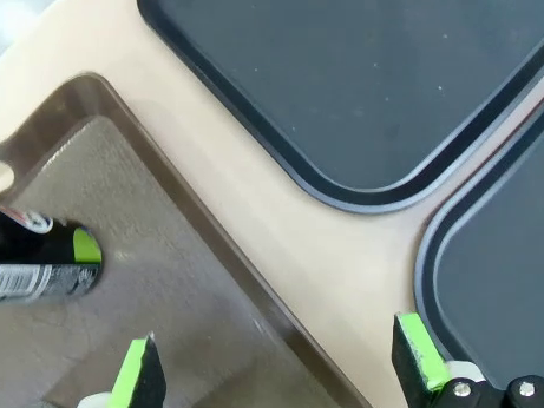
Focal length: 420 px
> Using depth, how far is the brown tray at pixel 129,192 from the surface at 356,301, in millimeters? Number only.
158
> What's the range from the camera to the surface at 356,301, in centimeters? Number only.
24.3
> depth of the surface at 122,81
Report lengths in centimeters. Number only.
27.7
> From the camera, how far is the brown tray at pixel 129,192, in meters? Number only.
0.264
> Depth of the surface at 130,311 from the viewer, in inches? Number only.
10.0
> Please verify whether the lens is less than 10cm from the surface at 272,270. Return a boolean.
False
